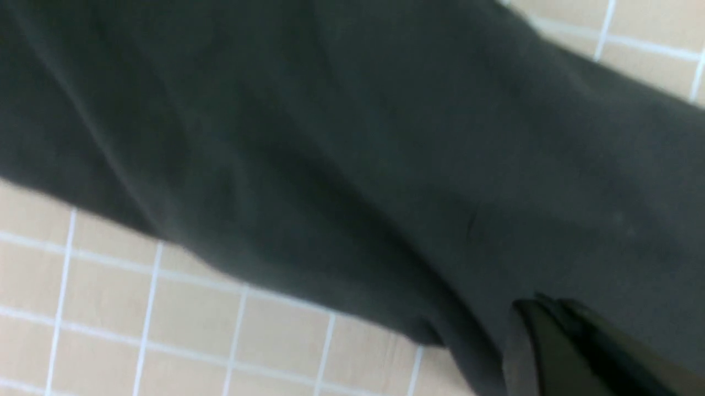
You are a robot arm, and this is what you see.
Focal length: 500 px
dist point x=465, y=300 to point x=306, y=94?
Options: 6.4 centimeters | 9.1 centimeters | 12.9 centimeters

12.9 centimeters

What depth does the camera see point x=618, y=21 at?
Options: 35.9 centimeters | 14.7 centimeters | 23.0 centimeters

23.0 centimeters

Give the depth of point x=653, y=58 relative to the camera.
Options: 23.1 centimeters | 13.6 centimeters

23.1 centimeters

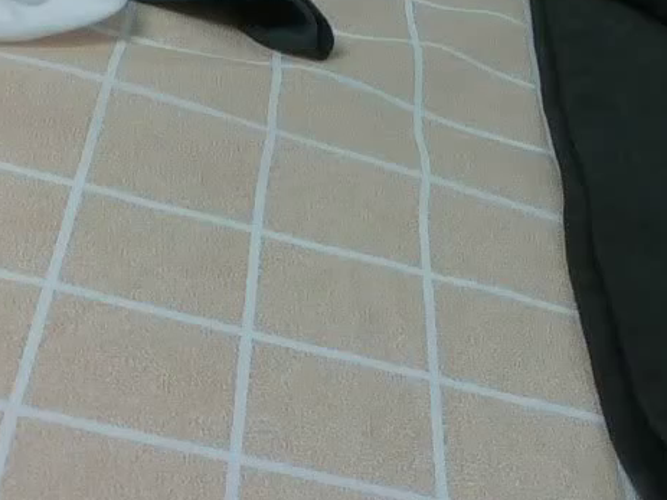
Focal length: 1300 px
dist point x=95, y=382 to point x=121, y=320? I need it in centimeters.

2.1 centimeters

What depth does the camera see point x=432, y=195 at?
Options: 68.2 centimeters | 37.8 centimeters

37.8 centimeters

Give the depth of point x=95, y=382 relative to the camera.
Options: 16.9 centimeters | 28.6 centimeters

28.6 centimeters

